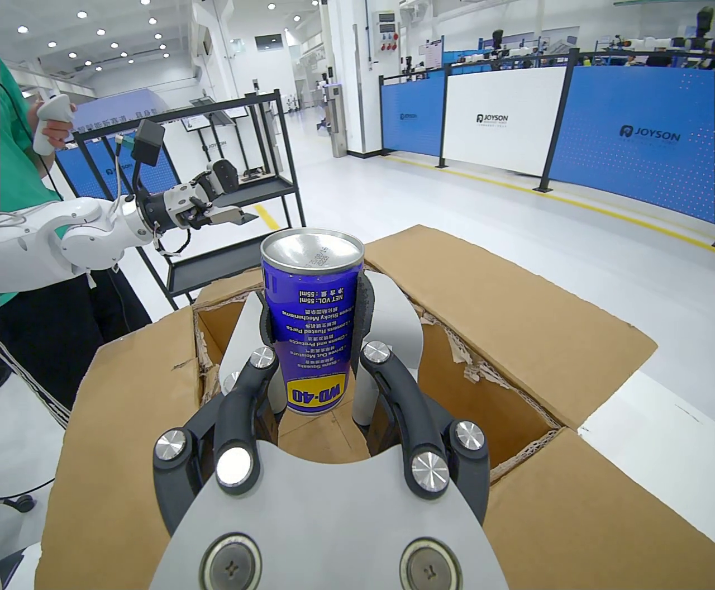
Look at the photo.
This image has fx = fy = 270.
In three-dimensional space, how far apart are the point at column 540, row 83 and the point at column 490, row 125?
About 0.59 m.
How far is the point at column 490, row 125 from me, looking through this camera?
About 2.68 m.
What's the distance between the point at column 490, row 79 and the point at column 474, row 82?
About 0.19 m.
